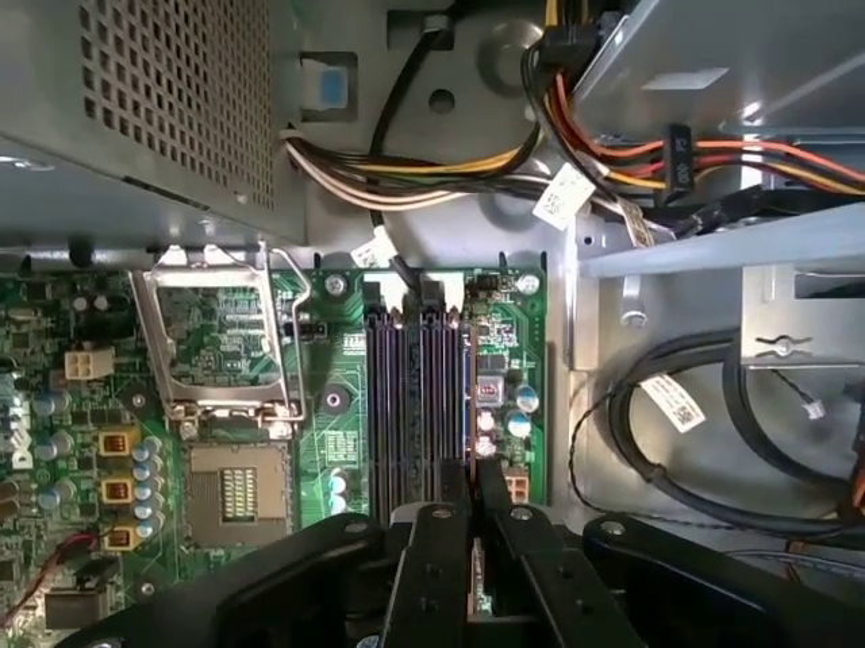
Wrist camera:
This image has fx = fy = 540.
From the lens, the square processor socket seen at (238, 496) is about 20.6 centimetres away.
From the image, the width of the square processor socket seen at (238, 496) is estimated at 4.0 centimetres.
